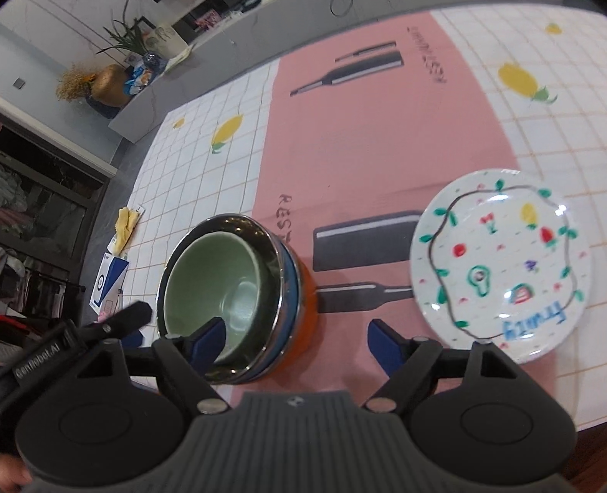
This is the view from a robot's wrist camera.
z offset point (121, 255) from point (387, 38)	14.9 cm.
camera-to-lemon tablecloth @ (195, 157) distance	46.5 cm.
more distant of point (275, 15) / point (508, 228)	Point (275, 15).
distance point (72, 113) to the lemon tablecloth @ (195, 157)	217.2 cm.
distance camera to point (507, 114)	21.7 cm.
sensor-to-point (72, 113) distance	154.6 cm.
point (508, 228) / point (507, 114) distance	14.3 cm.
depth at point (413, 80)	29.0 cm.
